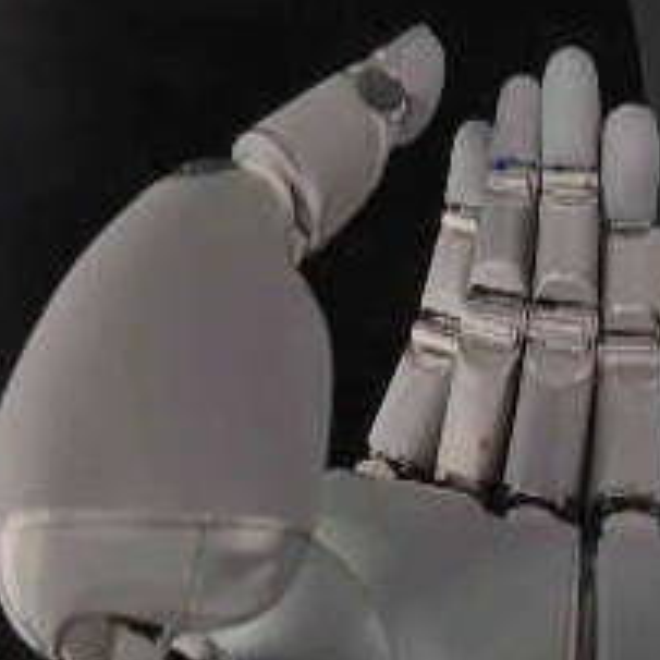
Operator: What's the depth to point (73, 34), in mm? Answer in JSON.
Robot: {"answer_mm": 943}
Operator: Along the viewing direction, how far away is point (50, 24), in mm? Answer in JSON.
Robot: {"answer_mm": 975}
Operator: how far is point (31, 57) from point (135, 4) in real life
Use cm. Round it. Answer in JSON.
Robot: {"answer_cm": 36}
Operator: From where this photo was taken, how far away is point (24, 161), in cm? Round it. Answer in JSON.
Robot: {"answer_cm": 91}
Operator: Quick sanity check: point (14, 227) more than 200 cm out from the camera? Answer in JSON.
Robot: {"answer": false}
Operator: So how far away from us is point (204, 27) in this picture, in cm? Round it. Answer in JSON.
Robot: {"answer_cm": 85}
